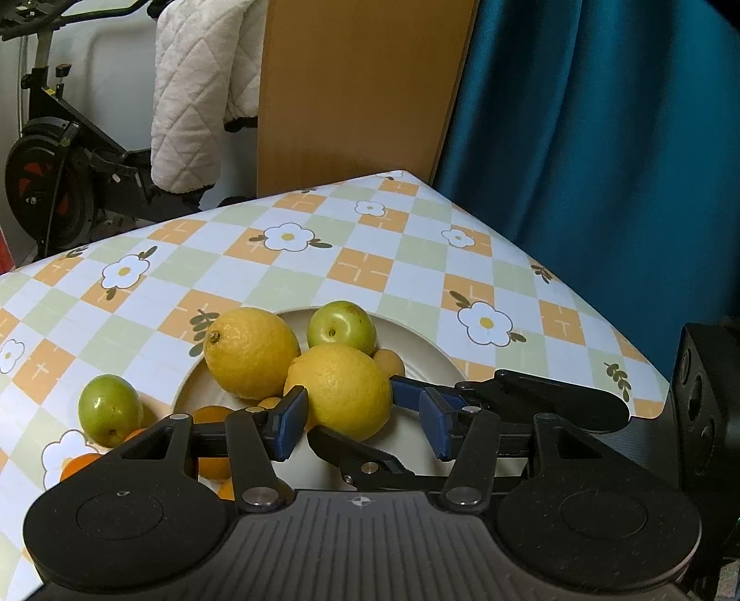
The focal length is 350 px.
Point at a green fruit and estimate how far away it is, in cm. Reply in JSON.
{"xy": [342, 326], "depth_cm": 21.8}
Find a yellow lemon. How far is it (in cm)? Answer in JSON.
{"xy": [342, 393], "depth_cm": 16.6}
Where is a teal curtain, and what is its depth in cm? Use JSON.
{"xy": [601, 139], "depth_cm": 33.5}
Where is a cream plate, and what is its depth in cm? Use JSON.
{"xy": [430, 356], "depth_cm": 24.3}
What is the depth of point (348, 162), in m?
0.552
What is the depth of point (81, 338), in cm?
22.7
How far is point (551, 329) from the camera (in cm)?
31.7
